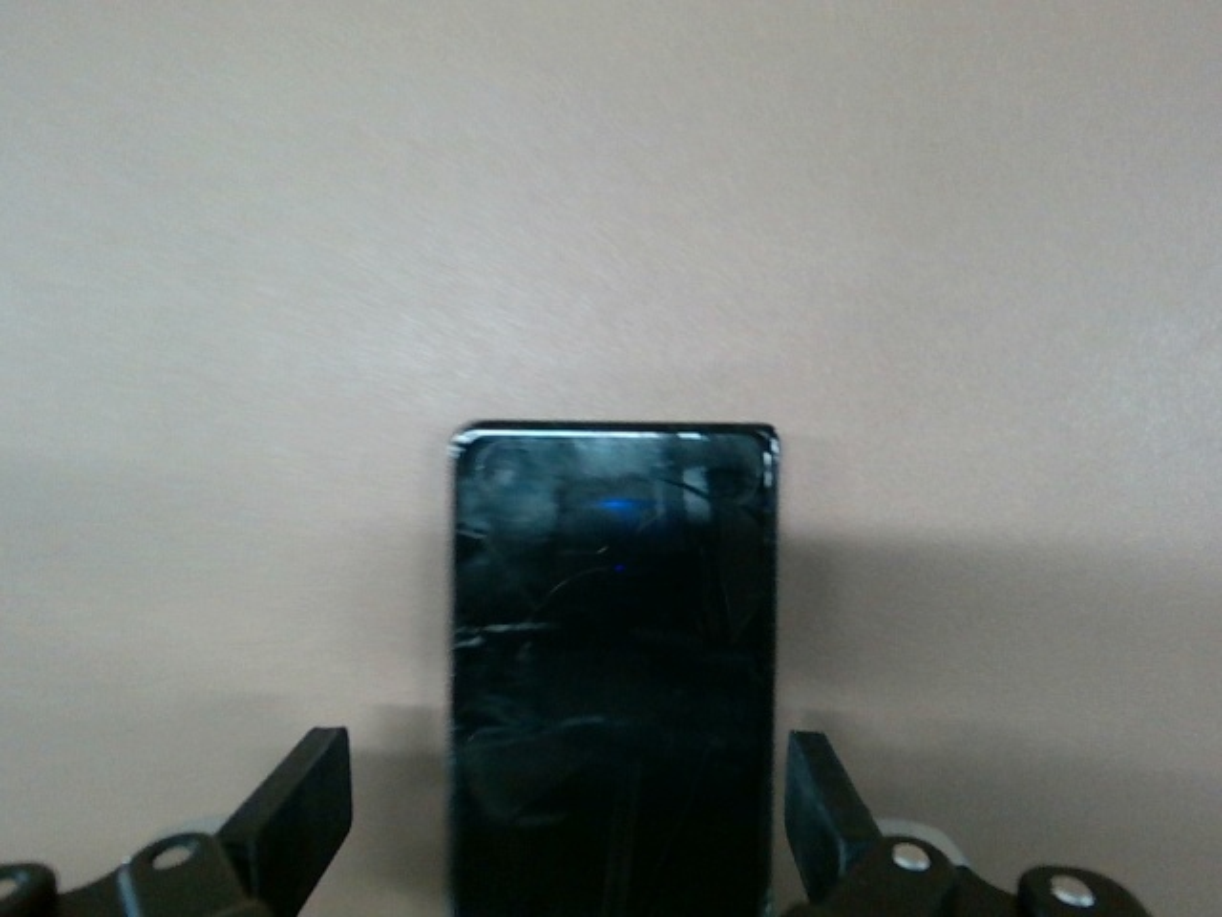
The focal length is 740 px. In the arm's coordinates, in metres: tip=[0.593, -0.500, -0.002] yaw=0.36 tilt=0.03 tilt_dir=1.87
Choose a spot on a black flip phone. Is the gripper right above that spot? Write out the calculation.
Black flip phone: pixel (617, 543)
Going straight down, the gripper lands at: (570, 746)
Gap right in the picture ≈ 0.011 m
Gap up in the picture ≈ 0.047 m
Picture right, in the arm's axes = (cos(yaw), sin(yaw)) = (cos(0.36), sin(0.36)) = (0.936, 0.352)
Picture up, in the arm's axes = (-sin(yaw), cos(yaw)) = (-0.352, 0.936)
Move = gap right × picture right + gap up × picture up = 0.011 × (0.936, 0.352) + 0.047 × (-0.352, 0.936) = (-0.006, 0.048) m
Goal = tip + move = (0.593, -0.500) + (-0.006, 0.048) = (0.587, -0.452) m
Distance to move = √((-0.006)² + 0.048²) = 0.048 m
Lined up (within 0.02 m)? 0.048 ≥ 0.02, so no
